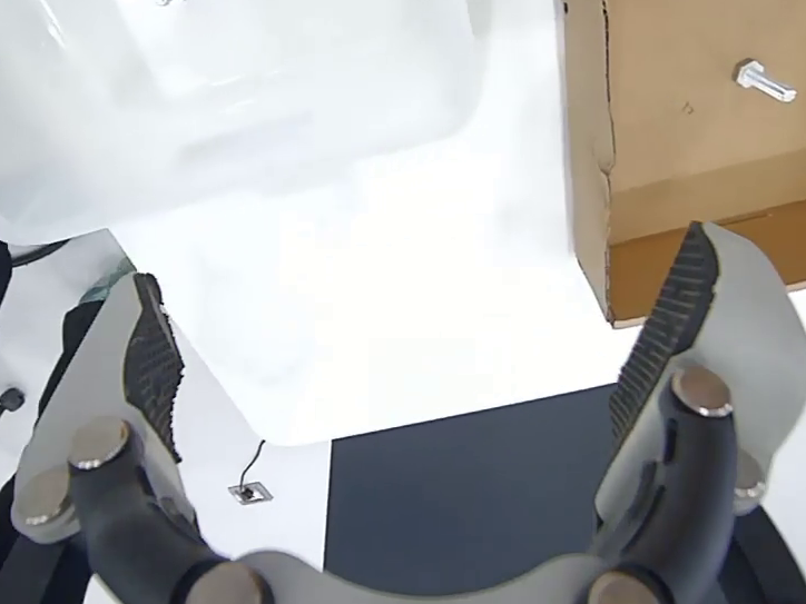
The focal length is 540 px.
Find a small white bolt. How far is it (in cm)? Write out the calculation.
Location: (766, 81)
Endpoints: (737, 66), (791, 101)
Apparent size = √((791 − 737)² + (101 − 66)²) = 64 px
Real size ≈ 3.4 cm
Depth = focal length × real size ÷ apparent size = 540 × 3.4 ÷ 64 = 28.7 cm
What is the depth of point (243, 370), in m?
0.403
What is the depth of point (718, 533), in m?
0.066
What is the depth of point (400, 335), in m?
0.400
